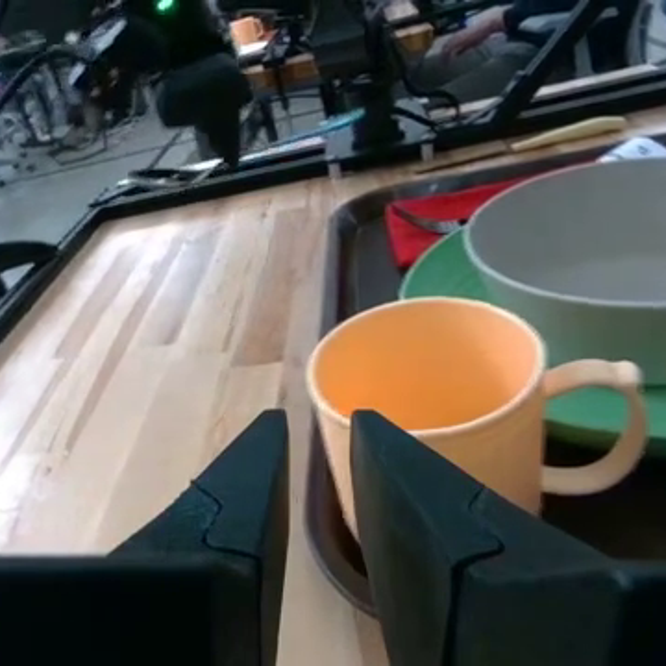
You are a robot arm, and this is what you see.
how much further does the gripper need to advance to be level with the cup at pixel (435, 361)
139 millimeters or so.
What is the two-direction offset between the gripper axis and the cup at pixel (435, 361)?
You'd move 59 millimeters right and 40 millimeters down.
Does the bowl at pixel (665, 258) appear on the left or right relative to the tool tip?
My answer: right.
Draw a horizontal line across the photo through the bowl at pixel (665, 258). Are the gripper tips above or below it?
In the photo, the gripper tips are below the bowl at pixel (665, 258).
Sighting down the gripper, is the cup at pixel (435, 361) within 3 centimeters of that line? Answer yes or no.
No.
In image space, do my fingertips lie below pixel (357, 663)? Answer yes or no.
No.
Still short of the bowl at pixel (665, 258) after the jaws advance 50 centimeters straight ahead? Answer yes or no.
No.
